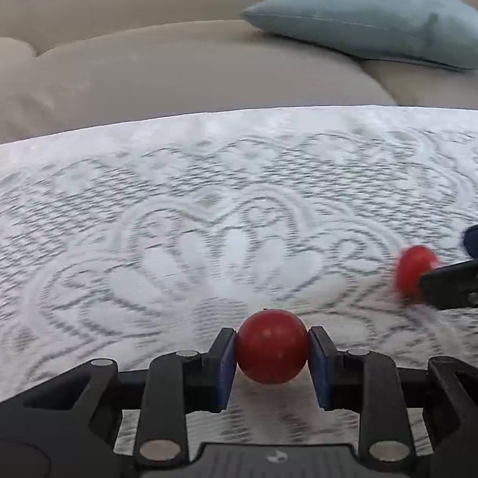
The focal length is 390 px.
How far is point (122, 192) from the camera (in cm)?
28.8
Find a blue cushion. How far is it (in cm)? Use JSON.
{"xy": [366, 20], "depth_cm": 56.0}
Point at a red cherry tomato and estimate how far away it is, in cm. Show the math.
Location: (272, 344)
Edges: (272, 310), (272, 383)
Span in pixels = 383 - 310 = 73 px
Actual span ≈ 2.9 cm
Distance = focal length × actual span / span in pixels = 390 × 2.9 / 73 = 15.5 cm
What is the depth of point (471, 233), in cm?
16.9
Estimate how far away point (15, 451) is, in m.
0.049
